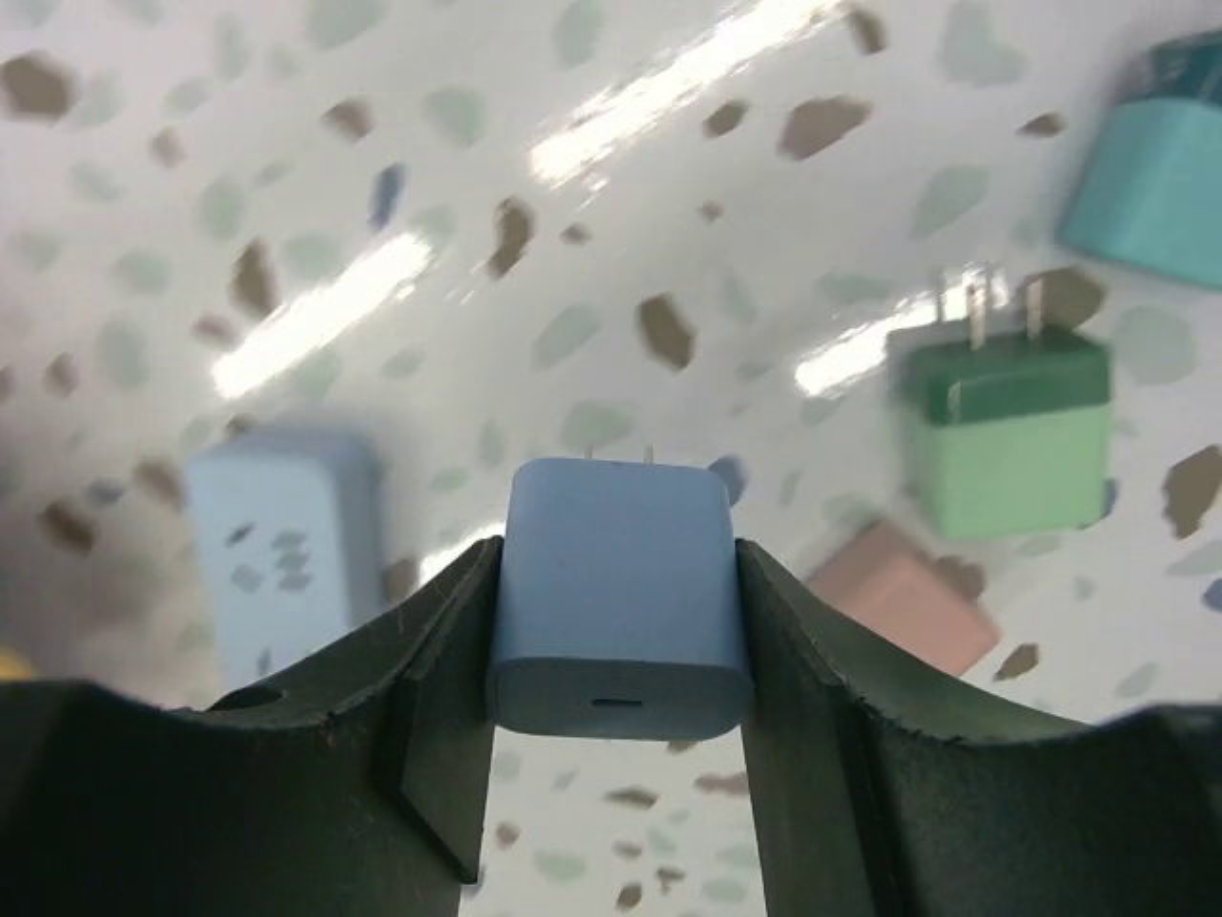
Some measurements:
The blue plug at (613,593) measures 1.5 inches across.
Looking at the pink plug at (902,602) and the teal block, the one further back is the pink plug.
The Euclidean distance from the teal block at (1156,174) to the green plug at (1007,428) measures 2.3 inches.
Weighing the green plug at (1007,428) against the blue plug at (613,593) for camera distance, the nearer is the blue plug.
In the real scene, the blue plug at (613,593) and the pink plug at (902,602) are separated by 4.0 inches, point to point.
